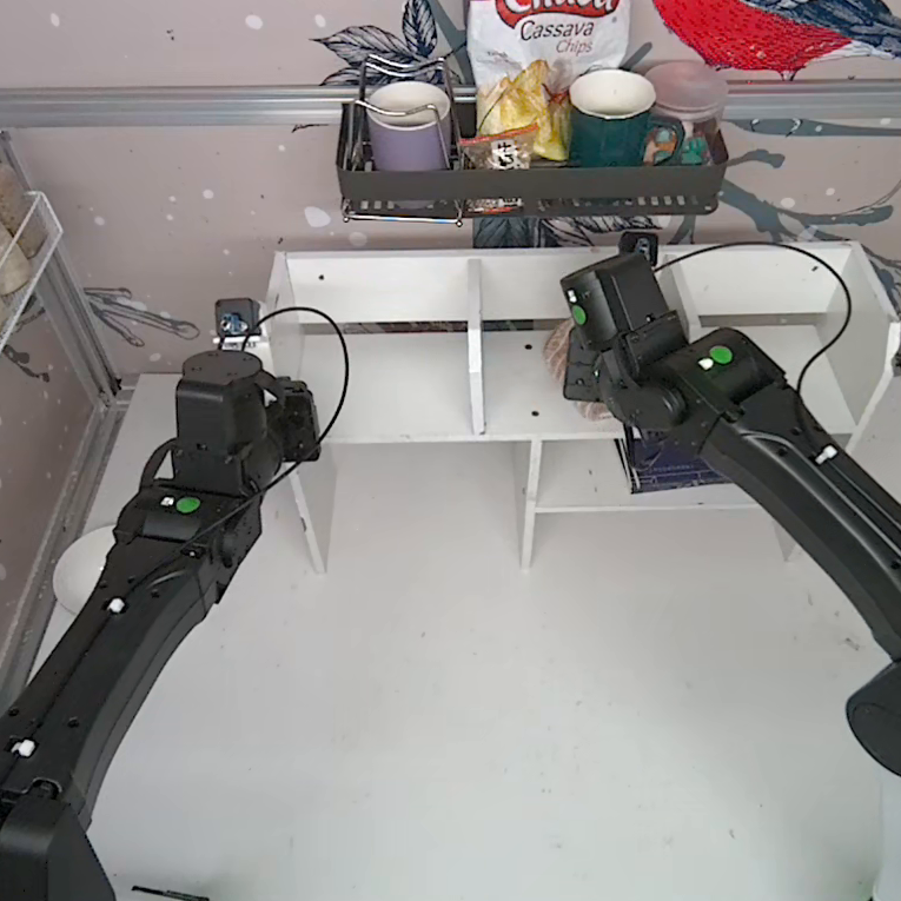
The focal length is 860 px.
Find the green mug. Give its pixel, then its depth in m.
(611, 117), 0.807 m
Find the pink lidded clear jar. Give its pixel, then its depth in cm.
(690, 93), 86.3 cm
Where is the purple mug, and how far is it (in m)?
(406, 118), 0.815 m
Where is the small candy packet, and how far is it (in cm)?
(510, 150), 85.9 cm
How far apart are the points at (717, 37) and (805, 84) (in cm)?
11.7
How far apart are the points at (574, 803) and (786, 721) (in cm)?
24.5
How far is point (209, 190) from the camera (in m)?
1.066
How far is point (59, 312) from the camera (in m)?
1.154
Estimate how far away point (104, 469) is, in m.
1.149
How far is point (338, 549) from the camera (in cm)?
103.8
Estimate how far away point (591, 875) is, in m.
0.802
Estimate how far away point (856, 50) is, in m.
0.949
